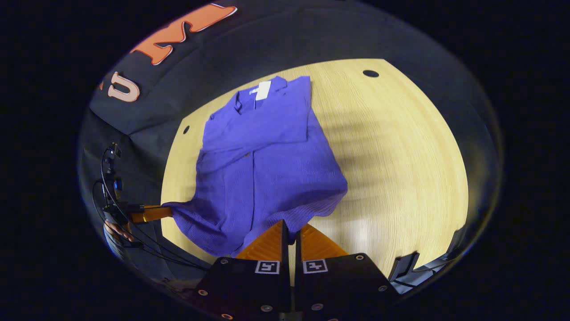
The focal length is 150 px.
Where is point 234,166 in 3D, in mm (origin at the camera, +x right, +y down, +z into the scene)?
(-125, 5, 334)

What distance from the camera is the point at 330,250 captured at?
0.082 m

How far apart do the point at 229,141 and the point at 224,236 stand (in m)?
0.271

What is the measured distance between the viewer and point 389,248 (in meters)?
0.161

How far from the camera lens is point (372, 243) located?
0.180m

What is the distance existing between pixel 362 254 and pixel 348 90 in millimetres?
418

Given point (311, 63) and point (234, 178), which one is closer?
point (234, 178)

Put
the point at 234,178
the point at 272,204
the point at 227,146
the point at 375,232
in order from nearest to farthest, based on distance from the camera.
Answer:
1. the point at 375,232
2. the point at 272,204
3. the point at 234,178
4. the point at 227,146

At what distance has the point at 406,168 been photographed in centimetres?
20.5

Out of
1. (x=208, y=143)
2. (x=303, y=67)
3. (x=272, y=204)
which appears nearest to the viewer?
(x=272, y=204)

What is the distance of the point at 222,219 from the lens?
284mm

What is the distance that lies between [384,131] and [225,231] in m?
0.424

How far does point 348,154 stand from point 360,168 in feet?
0.129

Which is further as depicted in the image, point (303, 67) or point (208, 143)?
point (303, 67)

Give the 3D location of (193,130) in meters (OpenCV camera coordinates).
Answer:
(-0.429, -0.180, 0.551)

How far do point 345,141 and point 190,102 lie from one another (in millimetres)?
739

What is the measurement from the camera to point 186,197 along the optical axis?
1.295ft

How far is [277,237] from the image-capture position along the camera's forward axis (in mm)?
107

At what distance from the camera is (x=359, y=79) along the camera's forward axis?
0.329 metres

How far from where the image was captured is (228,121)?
1.379 ft

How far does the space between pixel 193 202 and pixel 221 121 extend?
1.015 feet

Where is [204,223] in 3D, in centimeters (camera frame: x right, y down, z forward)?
(-18.7, 15.2, 26.7)

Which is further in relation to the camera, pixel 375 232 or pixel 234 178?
pixel 234 178
